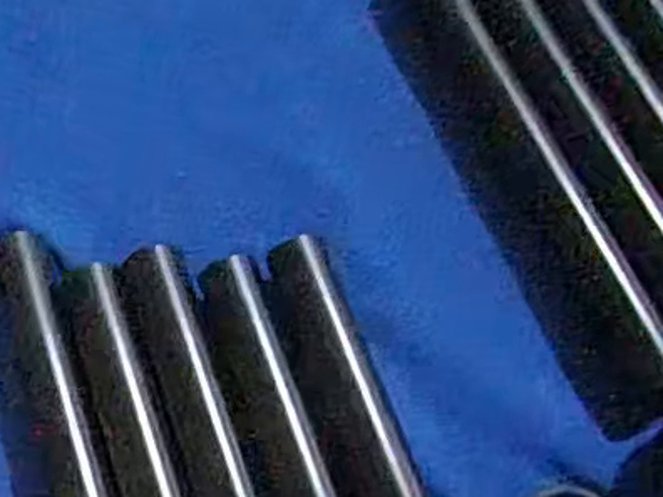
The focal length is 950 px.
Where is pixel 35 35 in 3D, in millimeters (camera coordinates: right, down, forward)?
(-141, -101, 459)

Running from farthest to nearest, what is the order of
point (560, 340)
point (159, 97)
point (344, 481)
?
point (159, 97)
point (560, 340)
point (344, 481)

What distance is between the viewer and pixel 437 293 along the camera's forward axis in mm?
394

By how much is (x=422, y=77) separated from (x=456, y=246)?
3.01 inches

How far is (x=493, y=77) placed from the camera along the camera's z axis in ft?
1.330

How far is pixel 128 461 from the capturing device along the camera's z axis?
0.338 meters

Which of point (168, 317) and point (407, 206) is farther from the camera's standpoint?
point (407, 206)

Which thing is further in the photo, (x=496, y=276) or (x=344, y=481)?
(x=496, y=276)

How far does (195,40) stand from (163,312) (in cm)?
15.3

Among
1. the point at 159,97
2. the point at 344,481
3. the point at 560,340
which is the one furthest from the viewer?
the point at 159,97

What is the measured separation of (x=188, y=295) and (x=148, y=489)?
0.076m

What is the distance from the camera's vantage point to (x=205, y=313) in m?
0.362

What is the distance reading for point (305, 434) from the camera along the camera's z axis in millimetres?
341

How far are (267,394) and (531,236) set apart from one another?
125 millimetres

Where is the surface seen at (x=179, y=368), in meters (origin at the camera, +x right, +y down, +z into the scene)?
(-0.057, 0.045, 0.354)

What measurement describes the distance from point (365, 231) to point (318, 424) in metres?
0.097

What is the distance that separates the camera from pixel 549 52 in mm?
405

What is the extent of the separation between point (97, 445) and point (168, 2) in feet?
0.743

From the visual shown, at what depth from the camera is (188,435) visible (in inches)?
13.57

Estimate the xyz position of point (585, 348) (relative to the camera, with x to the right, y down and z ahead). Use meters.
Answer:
(0.097, 0.039, 0.363)

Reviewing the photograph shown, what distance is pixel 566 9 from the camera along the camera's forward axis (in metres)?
0.418

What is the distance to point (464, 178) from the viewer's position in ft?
1.315

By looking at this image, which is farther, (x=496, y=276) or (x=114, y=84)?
(x=114, y=84)
